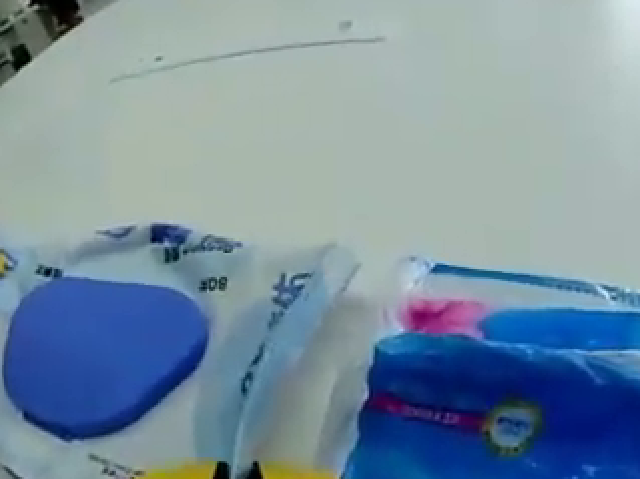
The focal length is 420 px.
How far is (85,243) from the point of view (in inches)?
7.59

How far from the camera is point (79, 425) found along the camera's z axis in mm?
123

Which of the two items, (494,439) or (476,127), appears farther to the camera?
(476,127)

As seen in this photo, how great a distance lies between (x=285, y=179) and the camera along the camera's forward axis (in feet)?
0.701

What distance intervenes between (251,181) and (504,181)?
12.7cm

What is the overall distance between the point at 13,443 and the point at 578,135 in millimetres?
314

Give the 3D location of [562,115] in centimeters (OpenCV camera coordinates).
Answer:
(14.8, -7.5, 21.5)

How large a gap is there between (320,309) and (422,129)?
132 mm

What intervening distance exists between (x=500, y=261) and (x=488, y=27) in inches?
10.16

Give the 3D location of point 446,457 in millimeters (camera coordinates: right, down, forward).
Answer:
(38, 59, 103)

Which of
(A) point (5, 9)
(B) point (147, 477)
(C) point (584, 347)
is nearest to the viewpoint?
(B) point (147, 477)

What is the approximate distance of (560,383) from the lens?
0.095 m

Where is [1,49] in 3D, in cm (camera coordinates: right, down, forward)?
(-324.1, -218.7, 324.0)

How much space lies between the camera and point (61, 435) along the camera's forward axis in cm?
12.4

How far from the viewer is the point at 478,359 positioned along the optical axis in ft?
0.315

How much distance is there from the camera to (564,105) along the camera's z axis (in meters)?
0.222

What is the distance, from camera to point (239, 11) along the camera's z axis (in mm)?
463

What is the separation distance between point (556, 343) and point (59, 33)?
13.337 ft

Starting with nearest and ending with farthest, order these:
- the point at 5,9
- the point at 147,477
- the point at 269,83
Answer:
the point at 147,477 → the point at 269,83 → the point at 5,9

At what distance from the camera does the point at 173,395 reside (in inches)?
5.27

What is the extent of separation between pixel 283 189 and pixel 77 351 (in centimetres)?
12.3

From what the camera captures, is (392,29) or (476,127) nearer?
(476,127)

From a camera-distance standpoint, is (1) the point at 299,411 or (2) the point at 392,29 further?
(2) the point at 392,29
